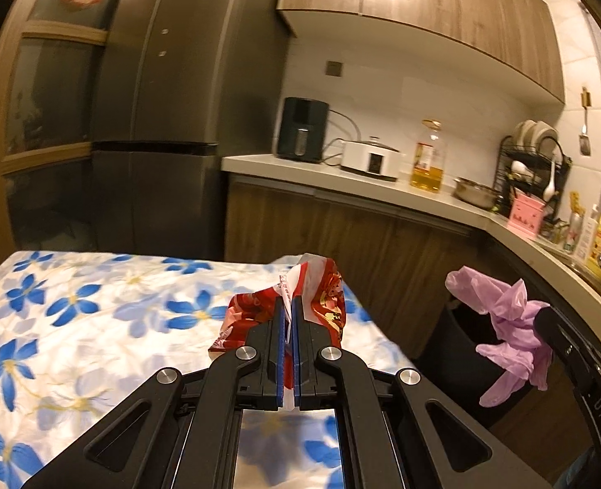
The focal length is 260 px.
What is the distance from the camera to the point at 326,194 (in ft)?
2.76

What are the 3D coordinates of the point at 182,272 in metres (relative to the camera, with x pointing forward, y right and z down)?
(0.404, -0.204, 0.050)

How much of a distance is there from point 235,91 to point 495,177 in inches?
56.71

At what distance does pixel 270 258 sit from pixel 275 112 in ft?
2.67

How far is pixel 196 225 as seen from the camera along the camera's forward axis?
82.9cm

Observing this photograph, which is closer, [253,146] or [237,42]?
[237,42]

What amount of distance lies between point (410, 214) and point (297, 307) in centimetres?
79.4

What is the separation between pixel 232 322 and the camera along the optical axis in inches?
5.64

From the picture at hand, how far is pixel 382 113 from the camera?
3.847ft

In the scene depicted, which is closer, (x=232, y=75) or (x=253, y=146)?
(x=232, y=75)

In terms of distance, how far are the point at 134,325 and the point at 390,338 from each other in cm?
99.6

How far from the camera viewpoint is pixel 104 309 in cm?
26.4

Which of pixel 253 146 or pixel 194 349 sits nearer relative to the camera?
pixel 194 349

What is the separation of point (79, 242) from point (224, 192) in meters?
0.91

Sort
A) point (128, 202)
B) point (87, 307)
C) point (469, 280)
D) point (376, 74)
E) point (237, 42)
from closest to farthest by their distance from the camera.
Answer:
point (469, 280)
point (87, 307)
point (237, 42)
point (128, 202)
point (376, 74)

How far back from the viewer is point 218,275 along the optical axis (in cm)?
43.4

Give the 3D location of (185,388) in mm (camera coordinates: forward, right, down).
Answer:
(67, -37, 47)

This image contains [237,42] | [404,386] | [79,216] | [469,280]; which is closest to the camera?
[404,386]

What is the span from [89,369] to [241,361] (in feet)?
0.83

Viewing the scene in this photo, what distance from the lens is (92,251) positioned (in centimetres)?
104.3

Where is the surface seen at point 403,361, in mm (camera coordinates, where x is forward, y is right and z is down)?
(302, 143, 161)

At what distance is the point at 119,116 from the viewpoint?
736 millimetres

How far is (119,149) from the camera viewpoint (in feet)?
2.60
